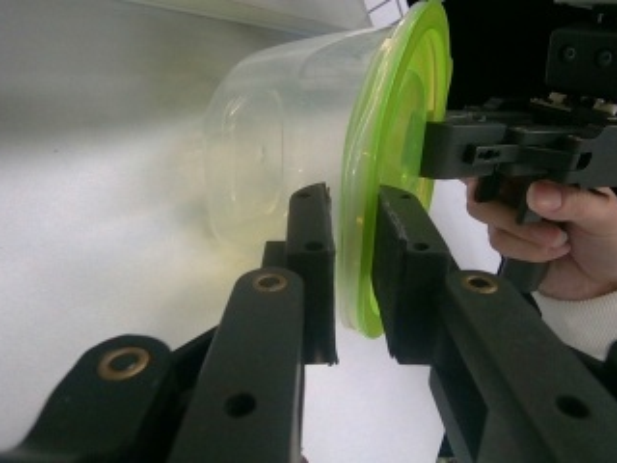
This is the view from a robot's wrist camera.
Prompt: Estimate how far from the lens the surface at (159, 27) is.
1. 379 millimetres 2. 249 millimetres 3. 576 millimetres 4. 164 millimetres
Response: 4

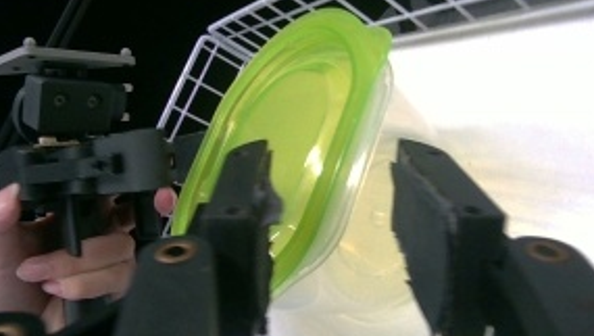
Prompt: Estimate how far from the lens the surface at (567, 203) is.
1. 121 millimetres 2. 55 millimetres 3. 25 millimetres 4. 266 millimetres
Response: 1

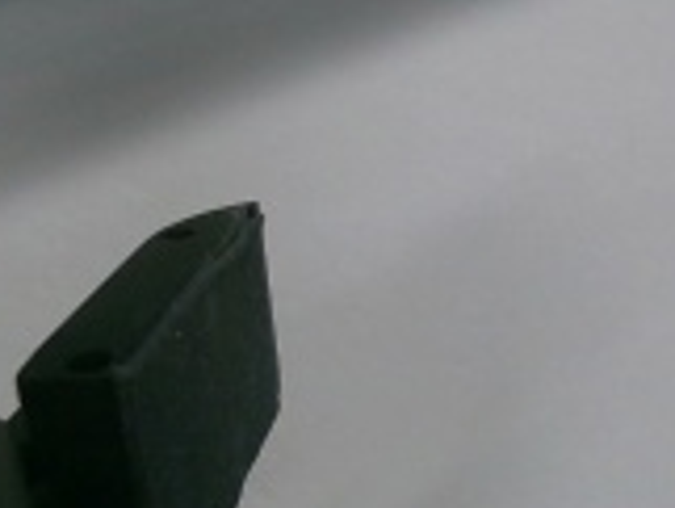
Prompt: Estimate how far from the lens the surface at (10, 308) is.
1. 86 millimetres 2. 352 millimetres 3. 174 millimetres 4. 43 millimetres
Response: 3

